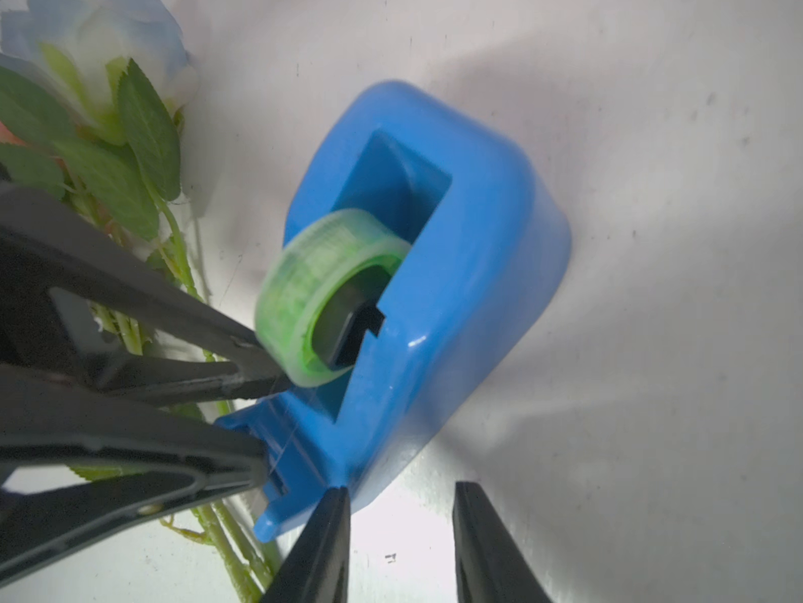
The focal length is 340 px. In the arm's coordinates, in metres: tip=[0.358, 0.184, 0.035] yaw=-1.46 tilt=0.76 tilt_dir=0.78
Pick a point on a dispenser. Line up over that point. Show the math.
Dispenser: at (475, 258)
Spot straight below the gripper: (416, 471)
Gap right in the image ~ 0.031 m
Gap up in the image ~ 0.056 m
Image right, in the arm's axes = (cos(yaw), sin(yaw)) = (cos(-1.46), sin(-1.46)) = (0.111, -0.994)
Image up, in the arm's axes = (-sin(yaw), cos(yaw)) = (0.994, 0.111)
Move = gap right * image right + gap up * image up = 0.031 * (0.111, -0.994) + 0.056 * (0.994, 0.111) = (0.059, -0.025) m
Goal = tip + move = (0.358, 0.184) + (0.059, -0.025) = (0.417, 0.159) m
Distance to move = sqrt(0.059**2 + (-0.025)**2) = 0.064 m
Lined up to begin with (within 0.02 m)? 0.064 >= 0.02, so no
